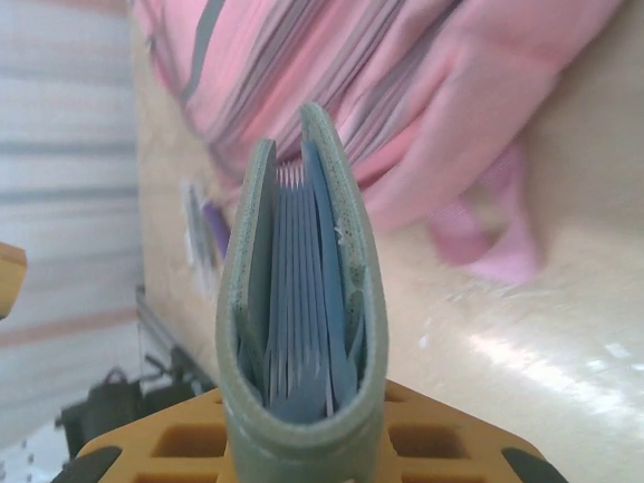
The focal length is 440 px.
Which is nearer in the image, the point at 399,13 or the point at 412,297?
the point at 399,13

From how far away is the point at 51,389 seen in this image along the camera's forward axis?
2.356ft

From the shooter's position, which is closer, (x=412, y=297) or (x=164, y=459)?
(x=164, y=459)

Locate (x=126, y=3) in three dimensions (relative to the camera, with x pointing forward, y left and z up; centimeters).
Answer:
(63.5, 29.1, 35.4)

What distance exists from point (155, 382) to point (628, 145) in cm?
54.9

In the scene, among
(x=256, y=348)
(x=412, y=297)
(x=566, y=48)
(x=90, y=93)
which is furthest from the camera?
(x=90, y=93)

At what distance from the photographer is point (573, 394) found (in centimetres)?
18.0

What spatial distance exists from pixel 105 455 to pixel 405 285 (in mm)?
203

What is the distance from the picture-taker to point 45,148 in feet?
2.047

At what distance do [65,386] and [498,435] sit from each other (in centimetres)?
83.7

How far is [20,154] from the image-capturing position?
1.996ft

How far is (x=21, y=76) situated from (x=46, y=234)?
8.97 inches

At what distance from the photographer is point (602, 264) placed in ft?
0.543

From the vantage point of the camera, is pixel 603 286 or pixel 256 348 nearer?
pixel 256 348

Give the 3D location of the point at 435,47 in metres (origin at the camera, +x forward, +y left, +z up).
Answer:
(0.151, -0.039, 0.067)

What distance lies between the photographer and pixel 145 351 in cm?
78.0

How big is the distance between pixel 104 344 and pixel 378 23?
75.7cm

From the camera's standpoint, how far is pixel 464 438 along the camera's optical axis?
0.066 meters

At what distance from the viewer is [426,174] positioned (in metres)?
0.175

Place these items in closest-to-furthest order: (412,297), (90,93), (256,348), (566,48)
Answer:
(256,348), (566,48), (412,297), (90,93)

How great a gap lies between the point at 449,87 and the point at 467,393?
0.152 meters

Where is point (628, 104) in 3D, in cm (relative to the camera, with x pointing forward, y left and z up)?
(15.2, -10.7, 4.8)

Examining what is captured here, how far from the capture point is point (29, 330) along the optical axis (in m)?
0.673
